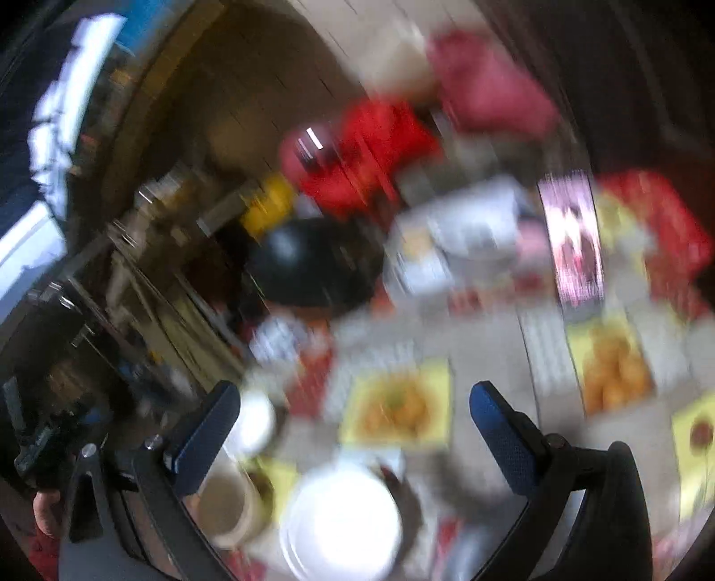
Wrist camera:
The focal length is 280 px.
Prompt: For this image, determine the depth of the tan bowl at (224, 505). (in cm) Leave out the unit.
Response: 34

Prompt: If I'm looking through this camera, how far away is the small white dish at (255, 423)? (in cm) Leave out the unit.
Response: 46

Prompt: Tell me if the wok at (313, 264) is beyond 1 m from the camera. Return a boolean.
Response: false

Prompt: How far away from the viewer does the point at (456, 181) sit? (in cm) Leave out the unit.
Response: 63

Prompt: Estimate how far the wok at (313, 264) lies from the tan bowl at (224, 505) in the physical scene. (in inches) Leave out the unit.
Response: 18

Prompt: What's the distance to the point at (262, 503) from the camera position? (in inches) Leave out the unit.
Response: 13

